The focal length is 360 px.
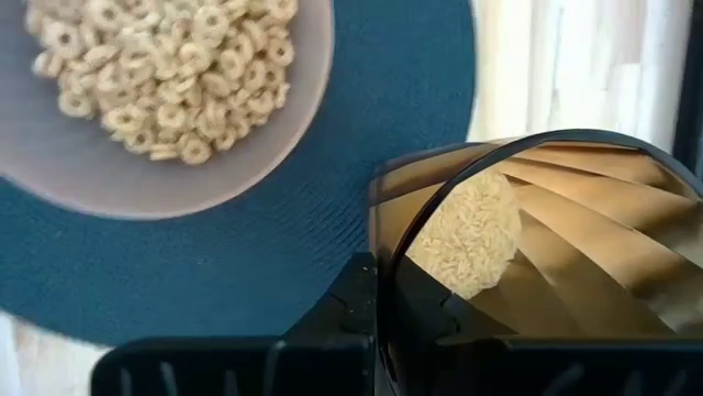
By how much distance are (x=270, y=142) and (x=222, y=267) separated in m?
0.10

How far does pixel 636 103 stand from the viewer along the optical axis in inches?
10.83

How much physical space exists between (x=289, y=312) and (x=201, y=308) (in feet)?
0.19

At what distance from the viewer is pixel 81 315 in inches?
8.77

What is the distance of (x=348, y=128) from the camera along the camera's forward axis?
23.7cm

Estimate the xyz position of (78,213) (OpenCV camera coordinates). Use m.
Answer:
(-0.164, 0.009, 0.214)

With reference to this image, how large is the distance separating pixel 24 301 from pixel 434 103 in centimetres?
28.8

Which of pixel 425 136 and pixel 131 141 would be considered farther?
pixel 425 136

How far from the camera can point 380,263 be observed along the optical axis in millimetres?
94

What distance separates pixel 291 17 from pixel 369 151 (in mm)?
94

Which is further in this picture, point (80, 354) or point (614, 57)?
point (614, 57)

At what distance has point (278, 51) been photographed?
0.660ft

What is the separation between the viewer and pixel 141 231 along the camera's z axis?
8.77 inches

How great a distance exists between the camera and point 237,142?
21.3 centimetres

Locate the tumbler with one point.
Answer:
(527, 230)

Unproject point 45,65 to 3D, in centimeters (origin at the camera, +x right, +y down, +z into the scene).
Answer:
(-15.4, -6.8, 18.0)

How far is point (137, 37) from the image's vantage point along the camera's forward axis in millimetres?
174

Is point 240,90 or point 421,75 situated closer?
point 240,90
